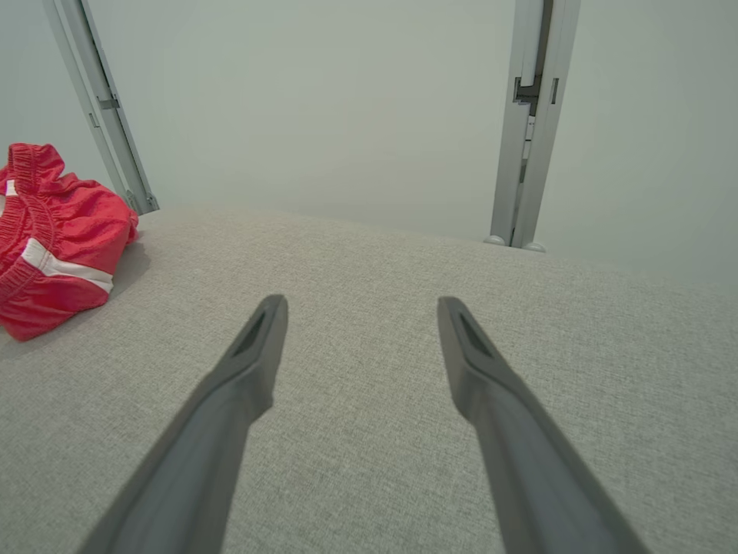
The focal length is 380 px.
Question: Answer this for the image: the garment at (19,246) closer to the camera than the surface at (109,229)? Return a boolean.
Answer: true

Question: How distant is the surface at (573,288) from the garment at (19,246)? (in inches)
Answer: Roughly 18.9in.

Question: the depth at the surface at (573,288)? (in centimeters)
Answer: The surface at (573,288) sits about 33.0cm away.

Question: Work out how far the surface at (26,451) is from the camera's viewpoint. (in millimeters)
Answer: Roughly 223mm.

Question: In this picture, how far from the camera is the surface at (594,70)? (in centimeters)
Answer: 52.8cm or so.

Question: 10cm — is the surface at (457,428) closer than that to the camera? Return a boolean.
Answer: false

